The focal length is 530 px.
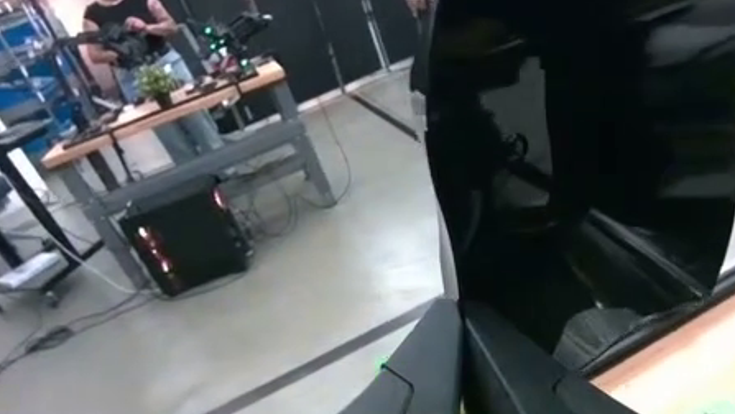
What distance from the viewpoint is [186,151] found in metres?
3.010

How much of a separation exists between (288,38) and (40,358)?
3257 mm

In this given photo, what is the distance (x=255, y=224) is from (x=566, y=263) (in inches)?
121.98

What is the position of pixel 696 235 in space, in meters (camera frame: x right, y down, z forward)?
(0.083, 0.007, 0.126)

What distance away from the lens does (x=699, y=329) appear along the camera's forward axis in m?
0.517

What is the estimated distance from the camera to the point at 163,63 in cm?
293.2

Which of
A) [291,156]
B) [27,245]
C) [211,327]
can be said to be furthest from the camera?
[27,245]

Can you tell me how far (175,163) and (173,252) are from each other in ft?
1.698

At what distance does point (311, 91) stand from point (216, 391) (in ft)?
11.585

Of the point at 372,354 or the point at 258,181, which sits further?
the point at 258,181

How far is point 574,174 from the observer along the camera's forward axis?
0.128 meters

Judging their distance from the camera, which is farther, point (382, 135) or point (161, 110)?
point (382, 135)

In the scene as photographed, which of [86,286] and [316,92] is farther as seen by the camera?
[316,92]

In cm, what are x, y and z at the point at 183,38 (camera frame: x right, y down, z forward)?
(-113.4, -104.4, 348.6)

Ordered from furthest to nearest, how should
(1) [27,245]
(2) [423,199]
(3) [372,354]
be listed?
(1) [27,245] → (2) [423,199] → (3) [372,354]

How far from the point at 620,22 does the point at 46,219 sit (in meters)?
3.586

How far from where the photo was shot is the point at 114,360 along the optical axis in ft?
8.271

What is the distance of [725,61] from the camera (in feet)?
0.376

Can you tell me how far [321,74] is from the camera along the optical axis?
16.679 feet

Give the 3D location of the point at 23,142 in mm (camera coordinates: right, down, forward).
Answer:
(-1862, -348, 3091)

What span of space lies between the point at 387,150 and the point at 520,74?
3573 millimetres

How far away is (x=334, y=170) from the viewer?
369.4cm

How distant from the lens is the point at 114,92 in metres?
3.217
